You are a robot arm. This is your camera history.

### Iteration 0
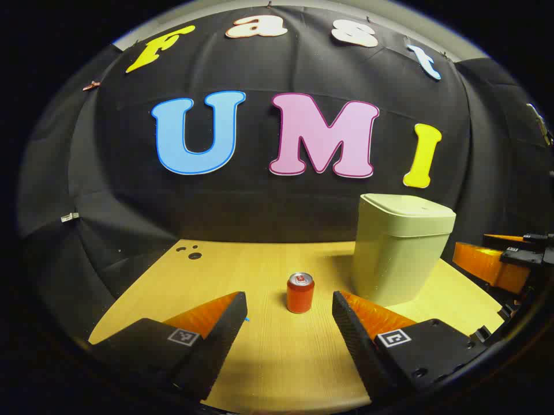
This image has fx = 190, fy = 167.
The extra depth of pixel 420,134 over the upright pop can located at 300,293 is 13.8 cm.

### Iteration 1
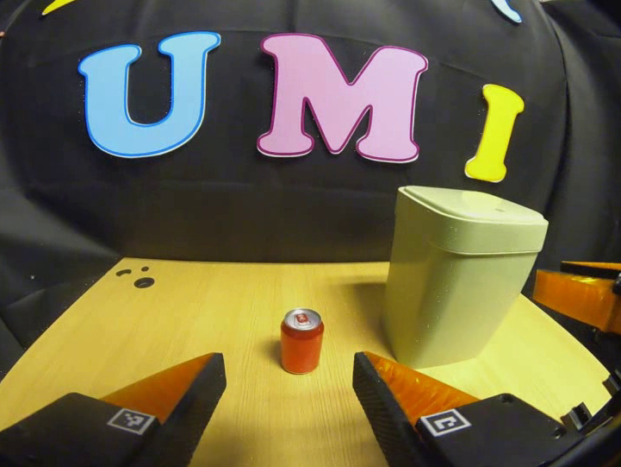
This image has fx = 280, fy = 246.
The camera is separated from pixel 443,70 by 46.8 cm.
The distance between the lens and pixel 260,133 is 52.6 cm.
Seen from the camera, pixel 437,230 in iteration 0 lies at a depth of 24.5 cm.

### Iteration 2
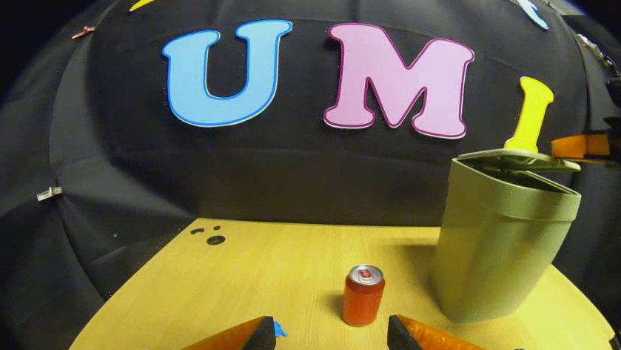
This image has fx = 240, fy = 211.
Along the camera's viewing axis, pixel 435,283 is 38.4 cm out.
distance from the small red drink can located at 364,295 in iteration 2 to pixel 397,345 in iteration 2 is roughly 20.8 cm

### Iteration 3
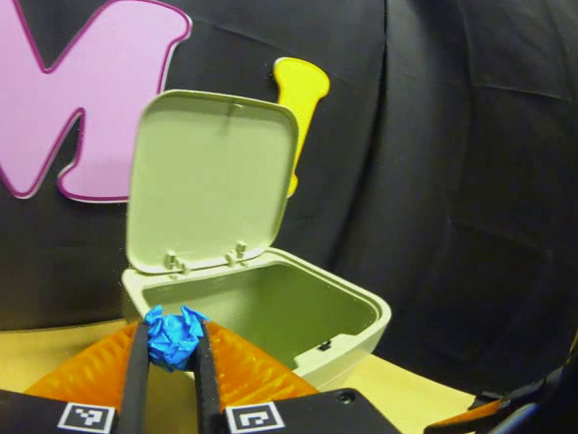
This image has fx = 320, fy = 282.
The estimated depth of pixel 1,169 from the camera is 23.6 cm.
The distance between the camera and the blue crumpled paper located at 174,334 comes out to 13.0 cm.
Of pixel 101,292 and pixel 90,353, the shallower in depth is pixel 90,353.
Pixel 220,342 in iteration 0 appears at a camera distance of 8.2 cm.
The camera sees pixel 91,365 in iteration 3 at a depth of 8.9 cm.
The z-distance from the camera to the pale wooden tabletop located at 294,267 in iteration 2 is 48.8 cm.
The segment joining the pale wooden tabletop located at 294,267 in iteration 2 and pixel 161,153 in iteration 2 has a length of 52.5 cm.
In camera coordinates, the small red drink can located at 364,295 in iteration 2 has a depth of 29.0 cm.
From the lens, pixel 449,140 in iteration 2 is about 52.1 cm away.
